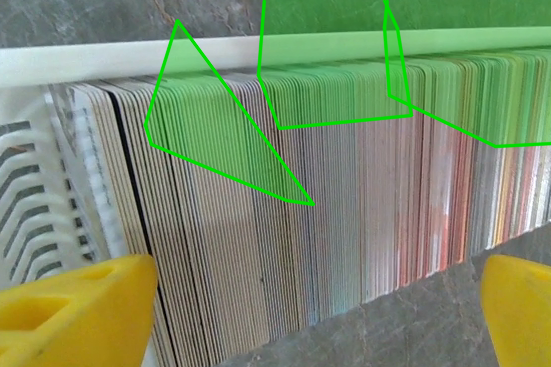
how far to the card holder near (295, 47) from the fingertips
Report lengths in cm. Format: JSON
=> {"value_cm": 6.4}
